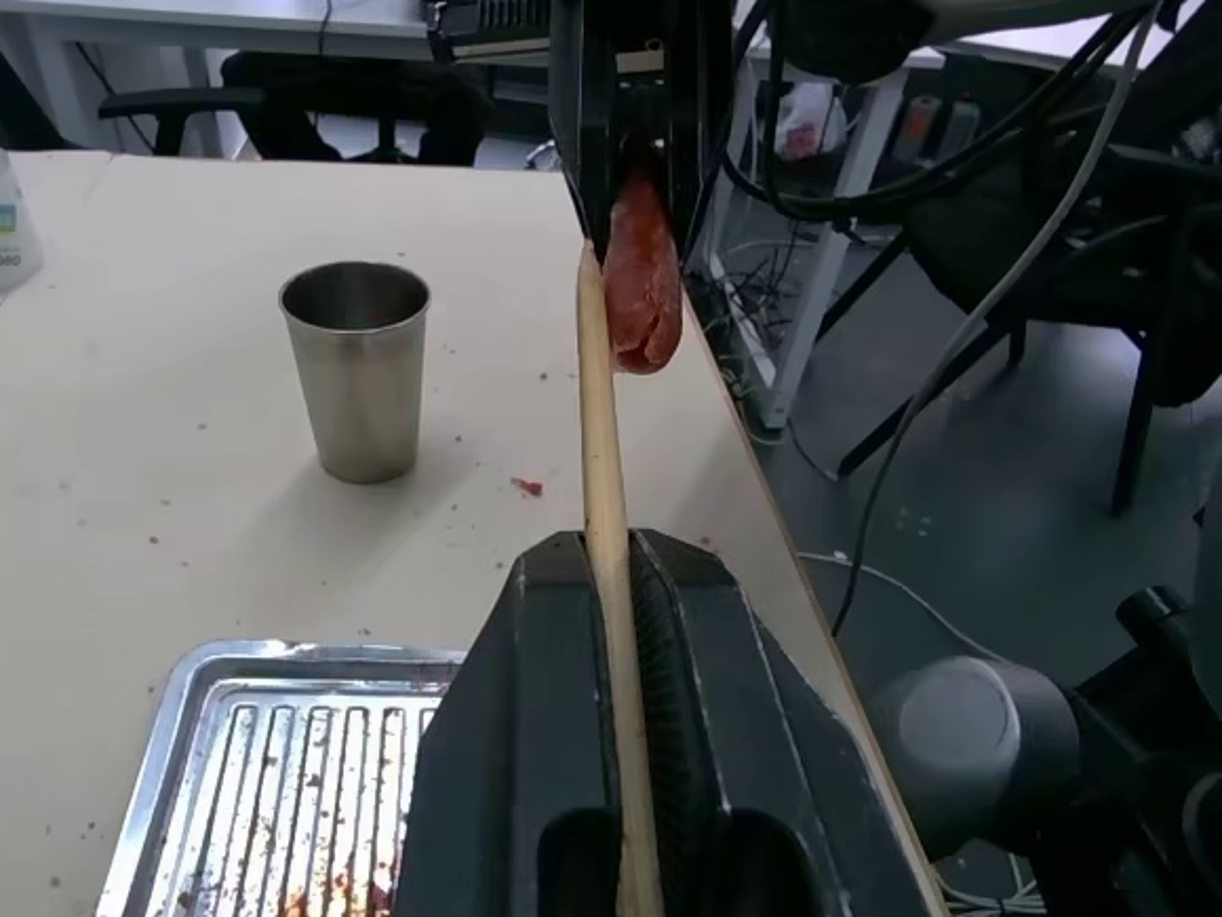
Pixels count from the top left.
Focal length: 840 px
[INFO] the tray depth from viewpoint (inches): 10.1
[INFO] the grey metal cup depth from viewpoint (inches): 13.1
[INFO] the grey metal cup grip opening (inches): 2.0
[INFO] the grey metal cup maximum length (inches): 3.8
